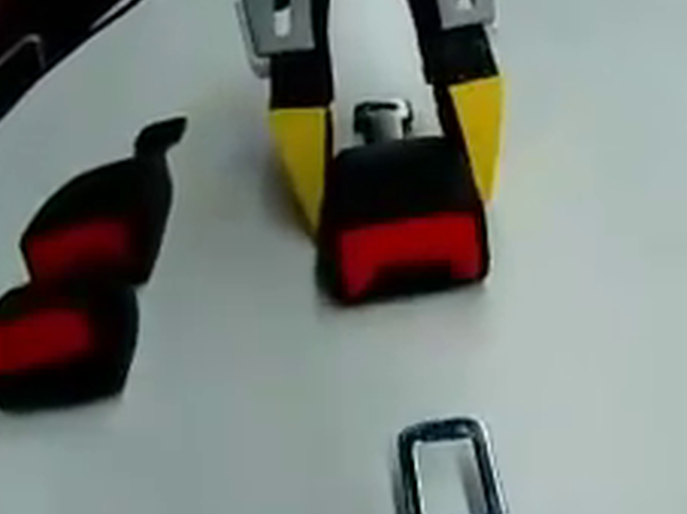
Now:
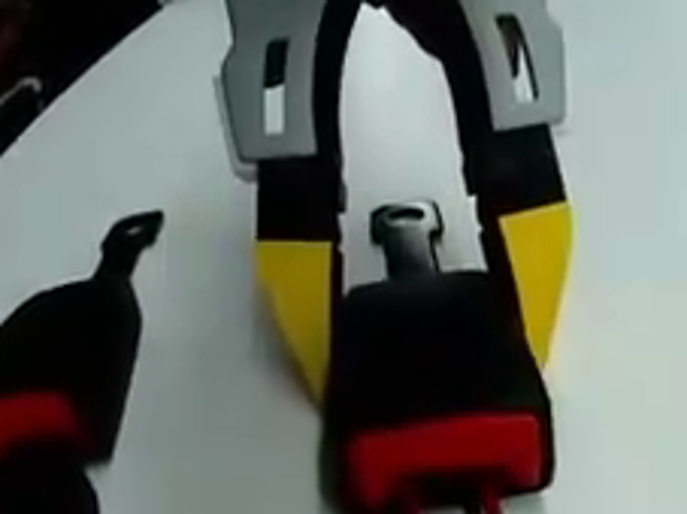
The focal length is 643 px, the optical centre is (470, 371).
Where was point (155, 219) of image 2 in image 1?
[180, 123]
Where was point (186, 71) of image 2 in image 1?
[203, 10]
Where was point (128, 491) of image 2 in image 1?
[162, 309]
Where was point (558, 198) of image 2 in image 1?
[492, 73]
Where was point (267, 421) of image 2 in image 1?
[274, 250]
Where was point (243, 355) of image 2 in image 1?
[256, 210]
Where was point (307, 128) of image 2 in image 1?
[307, 33]
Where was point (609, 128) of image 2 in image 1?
[570, 51]
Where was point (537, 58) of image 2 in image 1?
out of view
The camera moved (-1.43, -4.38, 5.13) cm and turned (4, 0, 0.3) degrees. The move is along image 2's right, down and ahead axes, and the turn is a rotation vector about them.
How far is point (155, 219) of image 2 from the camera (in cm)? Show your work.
Match in image 1: (180, 123)
Lens distortion: too large to triangulate
Depth ≈ 26.9 cm
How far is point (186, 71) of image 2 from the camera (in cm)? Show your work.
Match in image 1: (203, 10)
Lens distortion: too large to triangulate
Depth ≈ 49.9 cm
